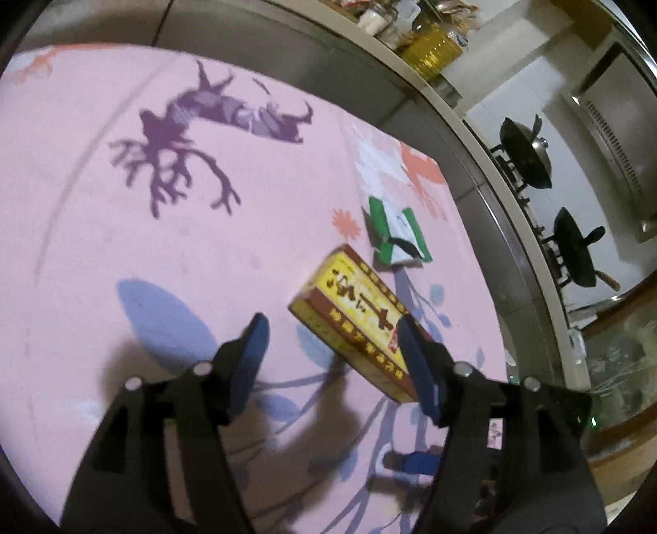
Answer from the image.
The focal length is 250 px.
### Let me know the depth of the pink flowered tablecloth at (164, 230). Tell me briefly.
128mm from the camera.

### Checking: how far is the pink flowered tablecloth at (164, 230) from the spot at (519, 175)? Tell me briefly.
Approximately 1142mm.

### Would you say the spot at (519, 175) or the spot at (441, 388) is farther from the camera? Tell me briefly.
The spot at (519, 175) is further away.

